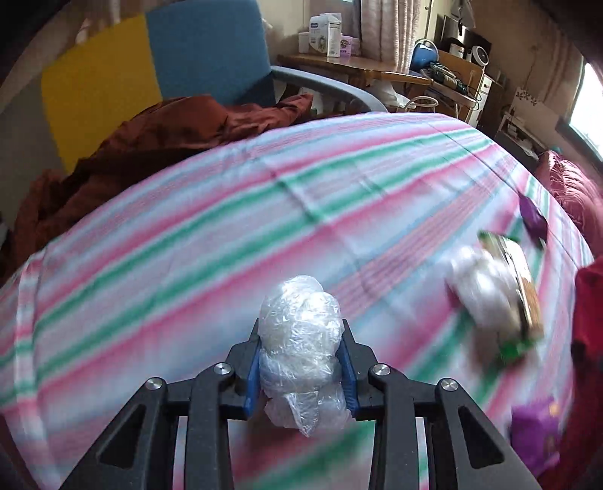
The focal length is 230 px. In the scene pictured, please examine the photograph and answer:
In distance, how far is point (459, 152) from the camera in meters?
0.271

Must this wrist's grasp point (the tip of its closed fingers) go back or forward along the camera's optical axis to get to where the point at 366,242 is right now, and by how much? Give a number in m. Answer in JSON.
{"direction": "forward", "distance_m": 0.035}

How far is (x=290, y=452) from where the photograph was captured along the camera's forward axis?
0.090m

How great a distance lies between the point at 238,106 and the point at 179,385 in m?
0.515

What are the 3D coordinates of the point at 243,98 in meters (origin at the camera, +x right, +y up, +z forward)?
(-0.187, 0.545, 0.605)

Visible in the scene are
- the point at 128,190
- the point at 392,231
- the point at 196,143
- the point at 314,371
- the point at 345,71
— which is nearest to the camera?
the point at 314,371

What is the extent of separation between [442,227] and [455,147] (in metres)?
0.224

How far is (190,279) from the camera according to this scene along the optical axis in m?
0.144

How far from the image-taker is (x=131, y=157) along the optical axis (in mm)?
235

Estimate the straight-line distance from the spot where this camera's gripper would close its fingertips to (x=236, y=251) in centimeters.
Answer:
6.7

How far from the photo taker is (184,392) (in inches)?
2.69

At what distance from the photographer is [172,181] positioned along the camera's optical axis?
0.663 feet

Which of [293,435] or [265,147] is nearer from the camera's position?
[293,435]

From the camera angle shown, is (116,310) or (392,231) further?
(392,231)

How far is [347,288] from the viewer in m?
0.145

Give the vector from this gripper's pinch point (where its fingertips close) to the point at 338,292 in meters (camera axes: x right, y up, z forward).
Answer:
(0.025, 0.017, 0.012)

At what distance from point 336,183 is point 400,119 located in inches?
9.98

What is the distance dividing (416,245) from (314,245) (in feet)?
0.266

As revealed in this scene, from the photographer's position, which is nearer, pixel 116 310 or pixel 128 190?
pixel 116 310

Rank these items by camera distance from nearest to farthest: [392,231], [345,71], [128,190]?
[392,231], [128,190], [345,71]

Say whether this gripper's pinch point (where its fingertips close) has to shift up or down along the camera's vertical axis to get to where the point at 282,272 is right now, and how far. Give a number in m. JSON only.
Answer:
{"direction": "up", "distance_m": 0.029}

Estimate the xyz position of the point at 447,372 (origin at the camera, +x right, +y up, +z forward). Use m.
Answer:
(0.093, -0.067, 0.112)

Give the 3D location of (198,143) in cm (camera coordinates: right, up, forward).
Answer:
(-15.0, 17.8, 28.5)

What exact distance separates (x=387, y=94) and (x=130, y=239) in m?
0.969

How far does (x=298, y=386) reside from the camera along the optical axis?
3.23 inches

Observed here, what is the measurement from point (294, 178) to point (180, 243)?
11.5 centimetres

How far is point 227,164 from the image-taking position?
21.6 centimetres
